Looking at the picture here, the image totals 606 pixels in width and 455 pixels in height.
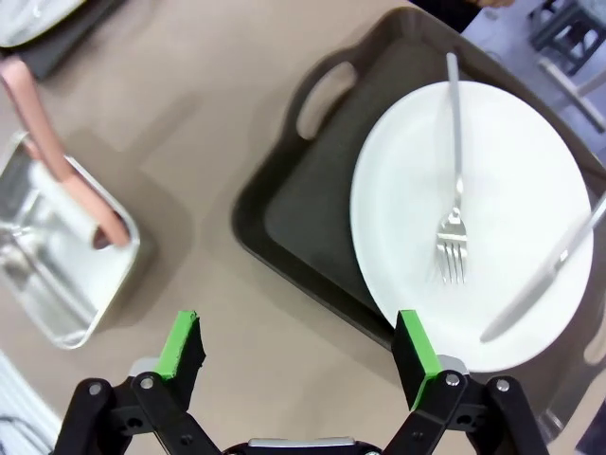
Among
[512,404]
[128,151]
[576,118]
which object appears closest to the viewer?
[512,404]

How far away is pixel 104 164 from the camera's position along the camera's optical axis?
11.43 inches

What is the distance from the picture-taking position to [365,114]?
11.78 inches

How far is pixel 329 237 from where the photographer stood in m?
0.286

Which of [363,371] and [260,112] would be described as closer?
[363,371]

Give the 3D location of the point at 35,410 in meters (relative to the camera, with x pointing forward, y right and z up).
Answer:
(0.259, -0.299, -0.198)

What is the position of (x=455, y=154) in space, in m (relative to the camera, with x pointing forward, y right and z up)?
(0.292, 0.141, 0.074)

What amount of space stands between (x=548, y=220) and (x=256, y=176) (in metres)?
0.282

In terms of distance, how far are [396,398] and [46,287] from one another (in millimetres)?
341

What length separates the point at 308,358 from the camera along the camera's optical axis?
0.275 meters

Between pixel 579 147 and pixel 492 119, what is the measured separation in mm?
117

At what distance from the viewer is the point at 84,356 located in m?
0.270

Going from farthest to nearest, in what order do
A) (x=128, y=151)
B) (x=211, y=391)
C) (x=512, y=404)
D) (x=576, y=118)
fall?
(x=576, y=118), (x=128, y=151), (x=211, y=391), (x=512, y=404)

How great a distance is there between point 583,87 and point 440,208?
1626 mm

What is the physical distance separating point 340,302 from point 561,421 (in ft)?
0.984

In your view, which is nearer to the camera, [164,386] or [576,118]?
[164,386]

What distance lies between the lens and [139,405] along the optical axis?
0.270 ft

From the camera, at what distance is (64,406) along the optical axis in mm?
263

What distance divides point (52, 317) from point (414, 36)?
0.441m

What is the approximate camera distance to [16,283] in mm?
227

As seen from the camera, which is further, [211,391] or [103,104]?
[103,104]

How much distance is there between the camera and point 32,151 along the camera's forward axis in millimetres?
242

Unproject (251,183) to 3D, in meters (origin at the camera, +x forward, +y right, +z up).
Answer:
(0.275, -0.042, 0.040)
